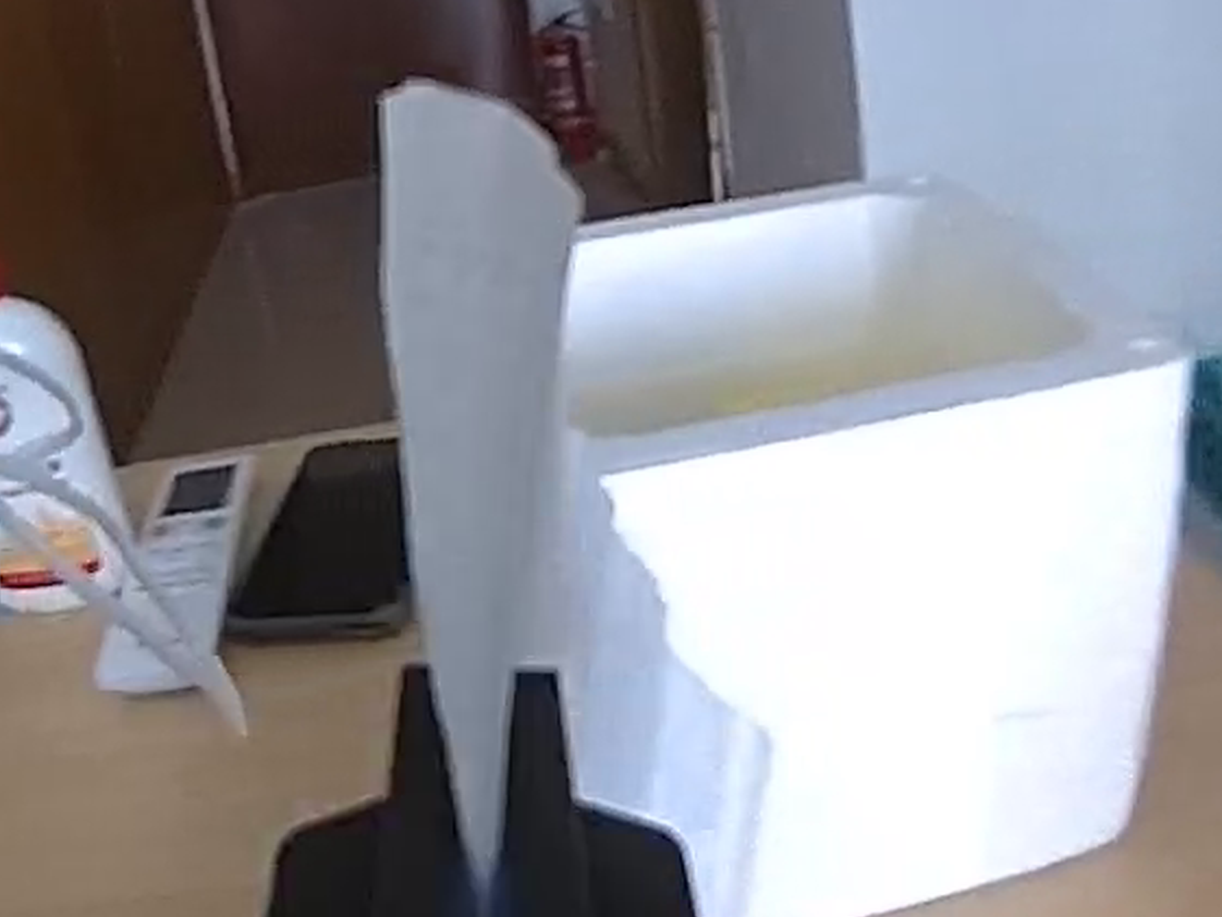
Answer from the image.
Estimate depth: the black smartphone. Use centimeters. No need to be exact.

Approximately 58 cm

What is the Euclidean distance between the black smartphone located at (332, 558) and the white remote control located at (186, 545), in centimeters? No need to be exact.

Approximately 7 cm

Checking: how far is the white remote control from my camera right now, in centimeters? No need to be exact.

Approximately 59 cm

